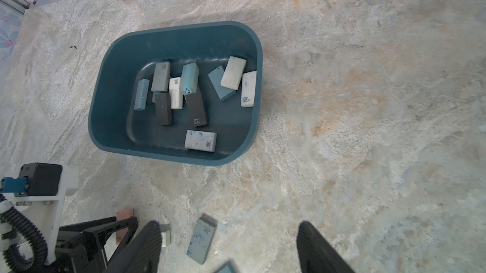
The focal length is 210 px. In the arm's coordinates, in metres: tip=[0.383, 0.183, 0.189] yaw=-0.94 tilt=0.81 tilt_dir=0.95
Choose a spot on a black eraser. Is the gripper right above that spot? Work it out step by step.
Black eraser: at (195, 108)
Going straight down, the gripper lands at: (276, 203)
Error right in the picture ≈ -0.102 m
Error up in the picture ≈ 0.114 m
Picture right, in the arm's axes = (cos(yaw), sin(yaw)) = (cos(-0.94), sin(-0.94)) = (0.590, -0.808)
Picture up, in the arm's axes = (-sin(yaw), cos(yaw)) = (0.808, 0.590)
Move = error right × picture right + error up × picture up = -0.102 × (0.590, -0.808) + 0.114 × (0.808, 0.590) = (0.032, 0.150) m
Goal = tip + move = (0.383, 0.183) + (0.032, 0.150) = (0.415, 0.333) m
Distance to move = √(0.032² + 0.150²) = 0.153 m
Lined up (within 0.02 m)? 0.153 ≥ 0.02, so no
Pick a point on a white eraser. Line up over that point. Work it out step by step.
White eraser: at (200, 141)
Going straight down, the gripper lands at: (276, 203)
Error right in the picture ≈ -0.097 m
Error up in the picture ≈ 0.074 m
Picture right, in the arm's axes = (cos(yaw), sin(yaw)) = (cos(-0.94), sin(-0.94)) = (0.590, -0.808)
Picture up, in the arm's axes = (-sin(yaw), cos(yaw)) = (0.808, 0.590)
Move = error right × picture right + error up × picture up = -0.097 × (0.590, -0.808) + 0.074 × (0.808, 0.590) = (0.003, 0.122) m
Goal = tip + move = (0.383, 0.183) + (0.003, 0.122) = (0.386, 0.305) m
Distance to move = √(0.003² + 0.122²) = 0.122 m
Lined up to begin with (within 0.02 m)? 0.122 ≥ 0.02, so no
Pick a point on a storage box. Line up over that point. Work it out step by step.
Storage box: at (108, 122)
Going straight down, the gripper lands at: (276, 203)
Error right in the picture ≈ -0.239 m
Error up in the picture ≈ 0.103 m
Picture right, in the arm's axes = (cos(yaw), sin(yaw)) = (cos(-0.94), sin(-0.94)) = (0.590, -0.808)
Picture up, in the arm's axes = (-sin(yaw), cos(yaw)) = (0.808, 0.590)
Move = error right × picture right + error up × picture up = -0.239 × (0.590, -0.808) + 0.103 × (0.808, 0.590) = (-0.058, 0.254) m
Goal = tip + move = (0.383, 0.183) + (-0.058, 0.254) = (0.325, 0.437) m
Distance to move = √((-0.058)² + 0.254²) = 0.261 m
Lined up to begin with (within 0.02 m)? 0.261 ≥ 0.02, so no
